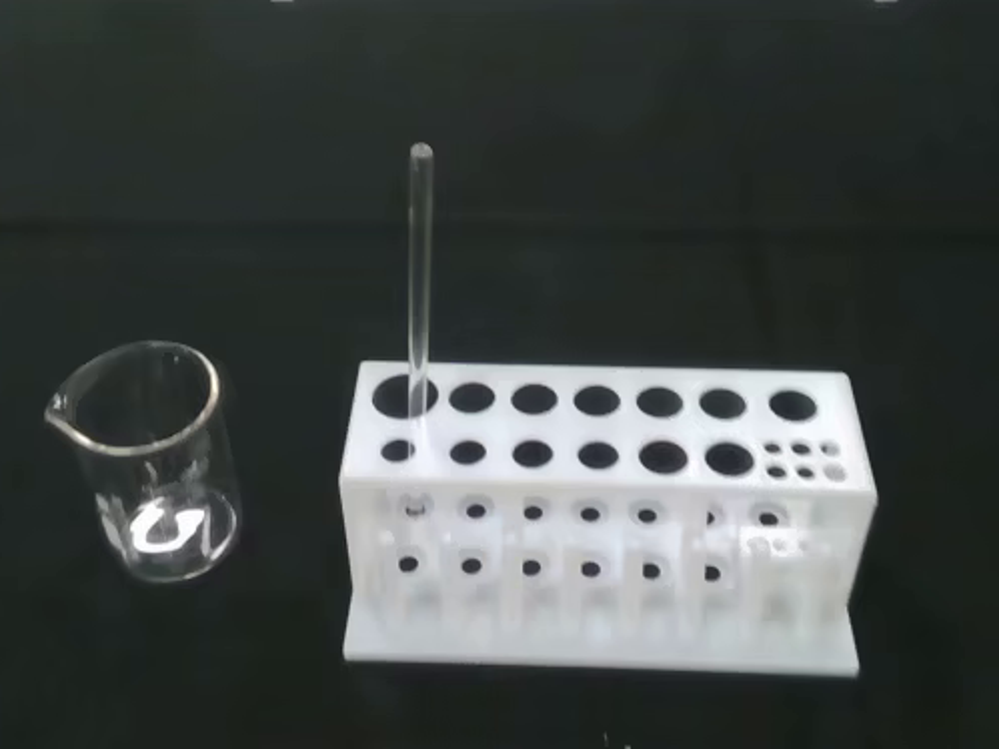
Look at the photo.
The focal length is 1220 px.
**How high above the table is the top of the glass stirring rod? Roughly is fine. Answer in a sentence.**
It reaches 9 in.

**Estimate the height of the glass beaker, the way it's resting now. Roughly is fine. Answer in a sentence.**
It's 4 in tall.

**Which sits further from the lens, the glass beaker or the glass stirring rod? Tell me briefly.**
Probably the glass beaker.

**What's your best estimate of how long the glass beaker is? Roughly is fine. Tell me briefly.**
Probably 4 in.

